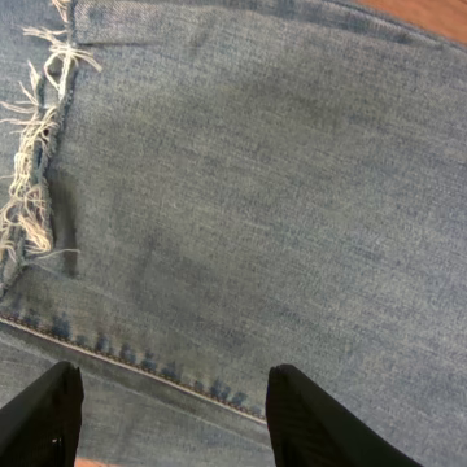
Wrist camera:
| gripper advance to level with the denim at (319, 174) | 11.5 cm |
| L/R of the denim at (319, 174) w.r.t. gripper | Right |
